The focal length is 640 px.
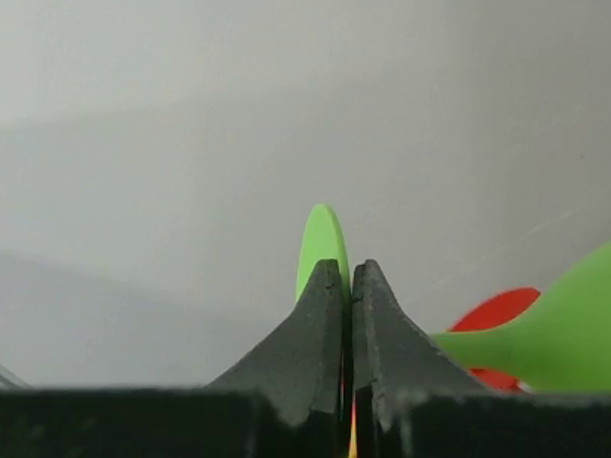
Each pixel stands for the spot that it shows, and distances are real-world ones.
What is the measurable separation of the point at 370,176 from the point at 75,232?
365 mm

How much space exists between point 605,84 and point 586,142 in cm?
4.7

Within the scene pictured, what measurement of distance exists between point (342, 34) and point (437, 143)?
0.11 metres

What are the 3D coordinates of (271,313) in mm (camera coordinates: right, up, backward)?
(-35, -89, -697)

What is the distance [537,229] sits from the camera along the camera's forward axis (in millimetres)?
513

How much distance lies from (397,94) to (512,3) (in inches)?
4.29

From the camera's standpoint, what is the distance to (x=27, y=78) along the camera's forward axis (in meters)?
0.61

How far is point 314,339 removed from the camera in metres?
0.10

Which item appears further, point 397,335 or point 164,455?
point 397,335

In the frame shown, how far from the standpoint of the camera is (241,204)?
0.61m

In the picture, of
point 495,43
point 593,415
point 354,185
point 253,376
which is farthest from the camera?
point 354,185

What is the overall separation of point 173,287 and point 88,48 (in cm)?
27.9

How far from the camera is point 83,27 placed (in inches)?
21.69

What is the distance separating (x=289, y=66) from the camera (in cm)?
50.3

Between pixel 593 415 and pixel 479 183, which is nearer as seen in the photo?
pixel 593 415

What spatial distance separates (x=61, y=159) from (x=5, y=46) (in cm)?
12.0

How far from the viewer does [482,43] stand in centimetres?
43.5

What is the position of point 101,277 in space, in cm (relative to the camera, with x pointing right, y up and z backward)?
(-23.3, -5.5, -76.5)

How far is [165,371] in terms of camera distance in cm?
84.1

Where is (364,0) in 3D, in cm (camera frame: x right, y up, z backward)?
(4.3, 16.2, -44.7)

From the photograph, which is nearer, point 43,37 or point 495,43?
point 495,43

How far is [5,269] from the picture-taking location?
2.698ft

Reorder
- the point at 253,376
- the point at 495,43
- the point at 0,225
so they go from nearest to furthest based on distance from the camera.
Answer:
the point at 253,376, the point at 495,43, the point at 0,225
